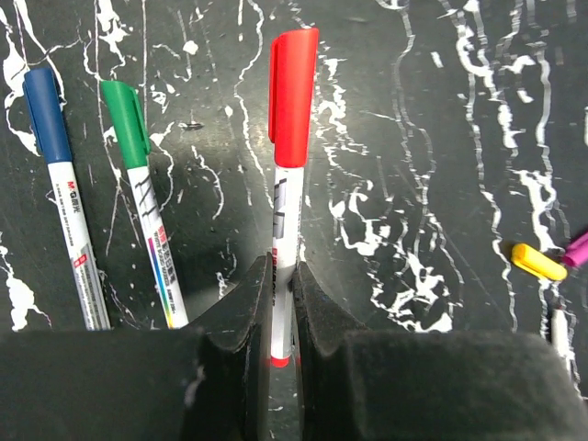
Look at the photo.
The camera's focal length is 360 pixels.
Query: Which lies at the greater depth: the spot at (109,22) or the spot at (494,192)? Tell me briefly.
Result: The spot at (494,192).
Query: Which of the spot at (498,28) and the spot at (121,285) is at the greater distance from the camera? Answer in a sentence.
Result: The spot at (498,28) is more distant.
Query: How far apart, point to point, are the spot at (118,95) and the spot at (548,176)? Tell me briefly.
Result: About 27.2 centimeters, straight-line.
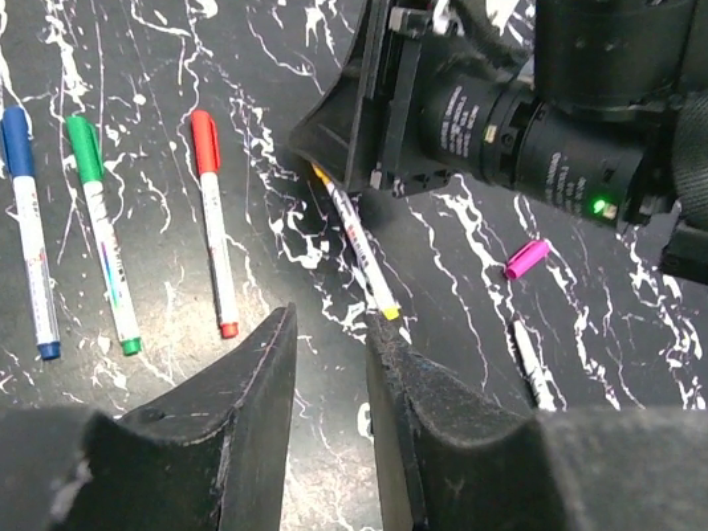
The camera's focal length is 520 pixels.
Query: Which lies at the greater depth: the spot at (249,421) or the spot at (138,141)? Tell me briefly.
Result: The spot at (138,141).
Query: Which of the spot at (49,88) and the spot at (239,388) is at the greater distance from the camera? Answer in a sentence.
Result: The spot at (49,88) is more distant.
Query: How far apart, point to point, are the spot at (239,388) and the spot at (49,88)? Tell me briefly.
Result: About 29.4 centimeters, straight-line.
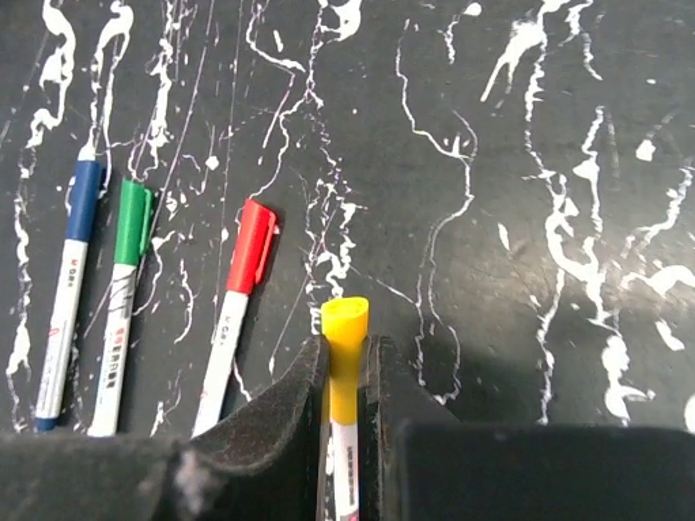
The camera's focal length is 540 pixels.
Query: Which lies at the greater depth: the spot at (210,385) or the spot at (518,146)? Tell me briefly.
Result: The spot at (210,385).
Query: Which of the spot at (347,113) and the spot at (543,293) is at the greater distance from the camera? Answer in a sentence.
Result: The spot at (347,113) is more distant.
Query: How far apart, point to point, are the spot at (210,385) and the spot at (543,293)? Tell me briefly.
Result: About 14.9 centimeters, straight-line.
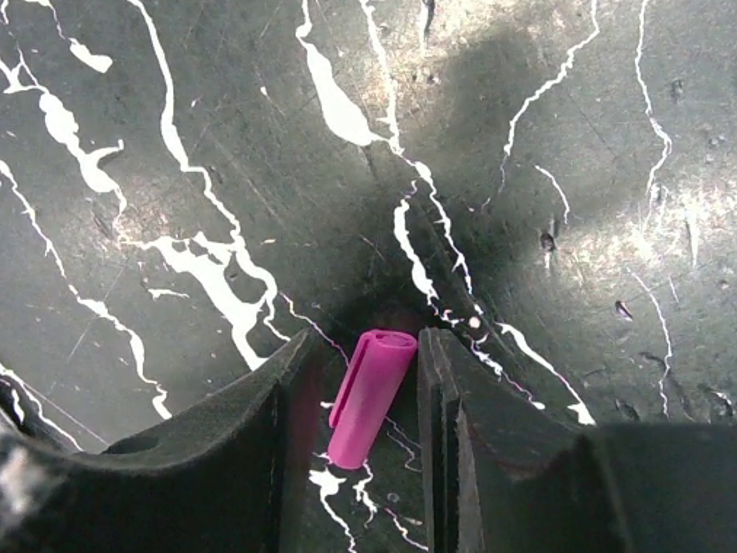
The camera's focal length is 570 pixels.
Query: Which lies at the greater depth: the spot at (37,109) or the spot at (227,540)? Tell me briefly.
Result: The spot at (37,109).
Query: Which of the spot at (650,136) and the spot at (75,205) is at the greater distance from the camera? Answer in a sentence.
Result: The spot at (75,205) is more distant.
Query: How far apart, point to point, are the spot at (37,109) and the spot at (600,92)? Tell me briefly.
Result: About 14.1 centimeters, straight-line.
